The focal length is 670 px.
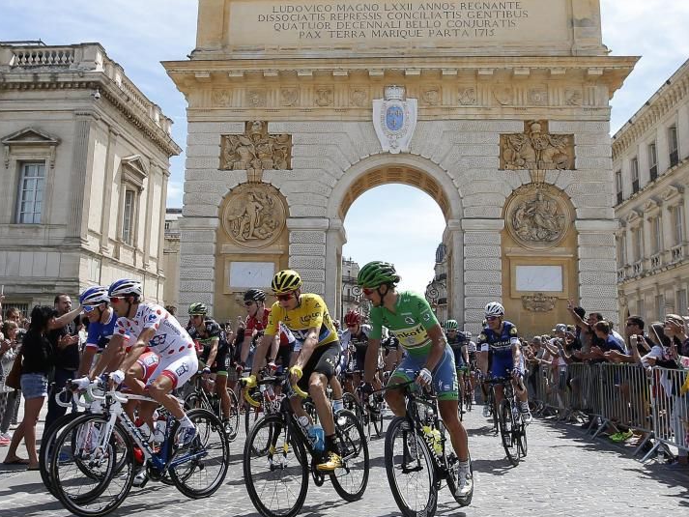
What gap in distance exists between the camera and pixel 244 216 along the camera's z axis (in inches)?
805

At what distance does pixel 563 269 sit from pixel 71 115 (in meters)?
20.8

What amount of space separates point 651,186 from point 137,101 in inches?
1043

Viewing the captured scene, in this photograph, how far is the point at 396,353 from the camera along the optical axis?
1340 centimetres

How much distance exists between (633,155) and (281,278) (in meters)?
36.4

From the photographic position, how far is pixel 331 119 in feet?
66.9

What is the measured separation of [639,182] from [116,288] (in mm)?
36000

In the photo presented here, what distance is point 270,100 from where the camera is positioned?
20621 millimetres

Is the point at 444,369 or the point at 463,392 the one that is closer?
the point at 444,369

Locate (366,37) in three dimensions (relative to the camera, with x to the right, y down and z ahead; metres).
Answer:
(0.70, -6.98, 20.78)

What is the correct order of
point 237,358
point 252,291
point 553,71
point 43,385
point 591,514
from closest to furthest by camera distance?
point 591,514
point 43,385
point 252,291
point 237,358
point 553,71

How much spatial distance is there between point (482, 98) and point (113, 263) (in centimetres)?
1860

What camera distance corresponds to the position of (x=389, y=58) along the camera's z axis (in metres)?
19.9

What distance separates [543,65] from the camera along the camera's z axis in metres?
19.5

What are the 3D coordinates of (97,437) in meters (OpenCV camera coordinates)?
(-1.92, 1.38, 5.33)

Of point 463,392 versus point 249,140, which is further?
point 249,140

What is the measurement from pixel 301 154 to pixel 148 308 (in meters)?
15.0

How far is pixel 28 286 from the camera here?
88.5 ft

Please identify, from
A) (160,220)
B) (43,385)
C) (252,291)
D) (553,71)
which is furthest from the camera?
(160,220)

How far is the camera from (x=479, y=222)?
1963 centimetres

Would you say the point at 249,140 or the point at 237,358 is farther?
the point at 249,140

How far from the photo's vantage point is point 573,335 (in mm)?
12698

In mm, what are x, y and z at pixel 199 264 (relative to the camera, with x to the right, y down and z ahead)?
(-4345, 164, 20280)
